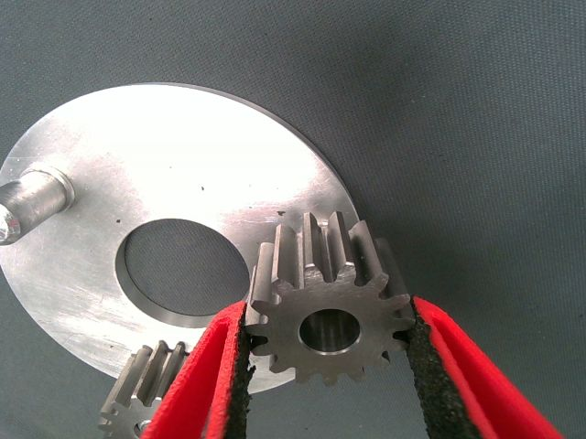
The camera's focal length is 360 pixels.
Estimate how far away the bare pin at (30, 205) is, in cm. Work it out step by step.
Real size ≈ 1.5 cm
Endpoints: (13, 180), (41, 222)
Size in the image = √((41 - 13)² + (222 - 180)²) = 50 px
Distance from the camera = focal length · real size / size in the image = 360 · 1.5 / 50 = 10.8 cm
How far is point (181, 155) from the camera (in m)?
0.110
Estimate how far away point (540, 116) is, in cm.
10.9
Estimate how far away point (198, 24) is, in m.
0.099
